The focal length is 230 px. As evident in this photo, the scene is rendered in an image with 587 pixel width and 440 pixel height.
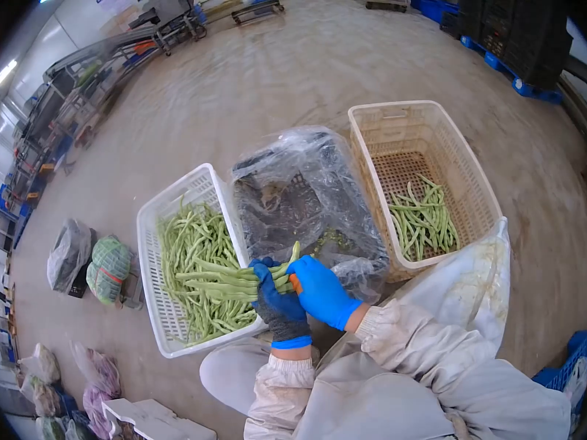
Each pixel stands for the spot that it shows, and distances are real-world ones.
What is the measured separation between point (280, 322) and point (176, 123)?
1926mm

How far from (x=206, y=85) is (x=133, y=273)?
1927 millimetres

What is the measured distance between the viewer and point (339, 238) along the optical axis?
890mm

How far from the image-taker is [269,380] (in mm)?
276

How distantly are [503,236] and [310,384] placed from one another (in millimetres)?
487

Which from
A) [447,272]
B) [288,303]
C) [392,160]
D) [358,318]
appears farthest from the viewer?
[392,160]

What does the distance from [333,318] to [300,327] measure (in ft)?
0.18

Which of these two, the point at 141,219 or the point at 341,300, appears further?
the point at 141,219

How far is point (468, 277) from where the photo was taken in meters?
0.35

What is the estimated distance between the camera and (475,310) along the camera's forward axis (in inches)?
12.01

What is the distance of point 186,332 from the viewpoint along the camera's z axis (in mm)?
738

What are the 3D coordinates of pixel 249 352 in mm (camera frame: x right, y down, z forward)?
(-95, 278, 411)

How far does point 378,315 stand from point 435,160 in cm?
91.2

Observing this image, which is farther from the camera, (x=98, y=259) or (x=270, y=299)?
(x=98, y=259)

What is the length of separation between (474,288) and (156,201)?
1.04m

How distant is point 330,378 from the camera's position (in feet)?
0.92

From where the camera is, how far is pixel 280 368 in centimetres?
29.5

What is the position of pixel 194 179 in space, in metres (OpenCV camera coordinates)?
(-0.387, -0.160, 0.821)

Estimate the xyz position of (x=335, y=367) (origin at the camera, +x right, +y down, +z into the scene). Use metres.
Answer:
(0.067, 0.237, 0.303)

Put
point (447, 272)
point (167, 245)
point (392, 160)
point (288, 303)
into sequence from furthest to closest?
point (392, 160) → point (167, 245) → point (447, 272) → point (288, 303)

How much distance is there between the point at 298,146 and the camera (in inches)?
29.00

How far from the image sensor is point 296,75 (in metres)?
1.57

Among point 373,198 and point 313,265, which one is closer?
point 313,265
